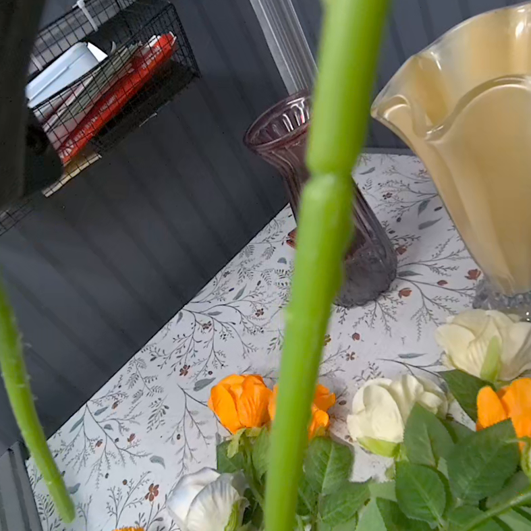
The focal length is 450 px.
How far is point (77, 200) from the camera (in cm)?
66.2
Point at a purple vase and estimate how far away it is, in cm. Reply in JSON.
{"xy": [273, 147], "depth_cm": 41.9}
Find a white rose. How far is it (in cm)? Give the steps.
Location: (489, 344)
Edges: (475, 375), (497, 311)
Apparent span = sqrt((497 - 475)^2 + (375 - 311)^2) = 68 px
Actual span: about 5.6 cm
Depth = focal length * actual span / apparent span = 450 * 5.6 / 68 = 37.1 cm
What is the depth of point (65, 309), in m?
0.69
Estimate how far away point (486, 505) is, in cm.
29.9
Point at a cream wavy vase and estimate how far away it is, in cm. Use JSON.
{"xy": [480, 102], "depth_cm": 26.9}
